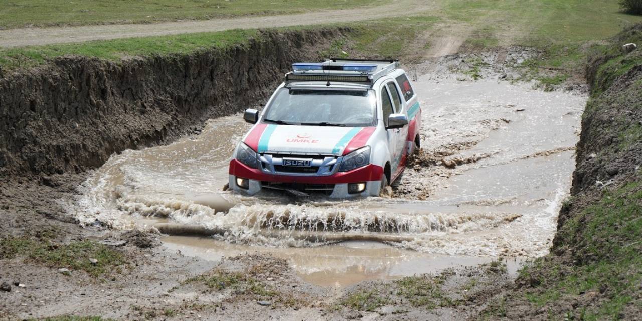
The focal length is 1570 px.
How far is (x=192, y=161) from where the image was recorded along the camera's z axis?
93.0 feet

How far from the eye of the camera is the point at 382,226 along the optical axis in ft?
63.3

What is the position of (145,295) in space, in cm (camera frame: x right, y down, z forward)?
(-159, 123, 1423)

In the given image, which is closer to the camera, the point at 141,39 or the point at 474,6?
the point at 141,39

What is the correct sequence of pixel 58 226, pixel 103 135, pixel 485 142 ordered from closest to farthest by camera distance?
pixel 58 226
pixel 103 135
pixel 485 142

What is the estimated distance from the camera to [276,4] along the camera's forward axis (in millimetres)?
67625

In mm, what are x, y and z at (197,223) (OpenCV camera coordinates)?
(-1572, 800, 19906)

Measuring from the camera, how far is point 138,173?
82.8 ft

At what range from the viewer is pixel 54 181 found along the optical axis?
23203 mm

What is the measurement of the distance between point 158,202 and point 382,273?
517 cm

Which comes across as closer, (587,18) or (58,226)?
(58,226)

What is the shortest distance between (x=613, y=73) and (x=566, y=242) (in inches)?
701

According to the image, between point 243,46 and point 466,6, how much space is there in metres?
40.0

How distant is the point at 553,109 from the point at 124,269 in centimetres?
2322

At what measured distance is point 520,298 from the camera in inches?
498

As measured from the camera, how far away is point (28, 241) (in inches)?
674

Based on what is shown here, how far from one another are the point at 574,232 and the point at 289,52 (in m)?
31.0

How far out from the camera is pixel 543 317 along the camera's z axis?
11352 millimetres

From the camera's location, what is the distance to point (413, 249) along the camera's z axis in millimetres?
18344

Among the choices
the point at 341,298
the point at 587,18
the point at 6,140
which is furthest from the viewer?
the point at 587,18

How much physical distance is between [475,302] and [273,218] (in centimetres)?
598

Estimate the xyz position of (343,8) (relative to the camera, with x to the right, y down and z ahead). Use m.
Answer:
(1.02, -6.79, 70.12)

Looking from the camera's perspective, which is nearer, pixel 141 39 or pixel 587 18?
pixel 141 39
